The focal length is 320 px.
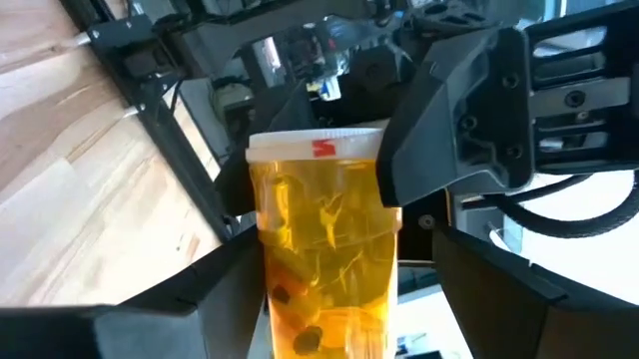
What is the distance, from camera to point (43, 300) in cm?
28.0

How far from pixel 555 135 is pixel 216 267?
0.14 meters

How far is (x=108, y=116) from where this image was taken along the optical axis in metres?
0.44

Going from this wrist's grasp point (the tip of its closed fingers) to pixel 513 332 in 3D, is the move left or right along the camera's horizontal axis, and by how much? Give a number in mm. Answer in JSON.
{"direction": "right", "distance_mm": 29}

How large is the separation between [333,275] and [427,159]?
1.55 inches

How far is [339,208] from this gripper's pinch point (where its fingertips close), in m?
0.03

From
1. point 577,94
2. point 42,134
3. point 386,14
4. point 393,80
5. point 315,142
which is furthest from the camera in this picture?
point 386,14

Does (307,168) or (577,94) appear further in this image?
(577,94)

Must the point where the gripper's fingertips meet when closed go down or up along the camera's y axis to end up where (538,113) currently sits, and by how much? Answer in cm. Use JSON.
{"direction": "up", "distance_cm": 4.3}

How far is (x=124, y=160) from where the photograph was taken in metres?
0.44

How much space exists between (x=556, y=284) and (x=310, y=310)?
59 mm

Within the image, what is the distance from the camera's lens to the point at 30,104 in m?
0.33

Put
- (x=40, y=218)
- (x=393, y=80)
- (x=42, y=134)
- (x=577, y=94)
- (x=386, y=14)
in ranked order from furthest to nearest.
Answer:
(x=386, y=14)
(x=42, y=134)
(x=40, y=218)
(x=393, y=80)
(x=577, y=94)

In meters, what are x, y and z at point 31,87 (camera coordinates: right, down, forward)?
(-0.307, -0.097, 0.335)

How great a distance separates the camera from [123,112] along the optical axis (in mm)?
475

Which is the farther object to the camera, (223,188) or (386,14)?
(386,14)

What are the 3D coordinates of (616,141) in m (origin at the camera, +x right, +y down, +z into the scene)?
(0.112, -0.015, 0.124)

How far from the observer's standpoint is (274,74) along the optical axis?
1.12 meters

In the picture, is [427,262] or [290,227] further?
[427,262]

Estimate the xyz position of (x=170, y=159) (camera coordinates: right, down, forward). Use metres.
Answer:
(-0.266, -0.036, 0.553)

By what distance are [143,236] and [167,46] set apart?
0.27m

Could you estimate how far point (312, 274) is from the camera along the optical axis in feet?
0.29

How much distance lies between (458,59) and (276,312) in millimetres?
93

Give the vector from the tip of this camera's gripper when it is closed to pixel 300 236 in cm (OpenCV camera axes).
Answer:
(-1.7, -0.3, -2.2)

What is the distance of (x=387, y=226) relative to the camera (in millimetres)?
85

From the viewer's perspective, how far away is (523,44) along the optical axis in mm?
103
